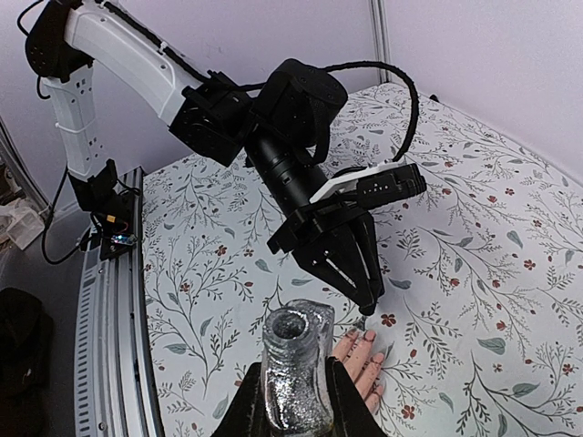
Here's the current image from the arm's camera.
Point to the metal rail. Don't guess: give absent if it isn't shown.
(118, 300)
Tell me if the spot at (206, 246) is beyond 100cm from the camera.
no
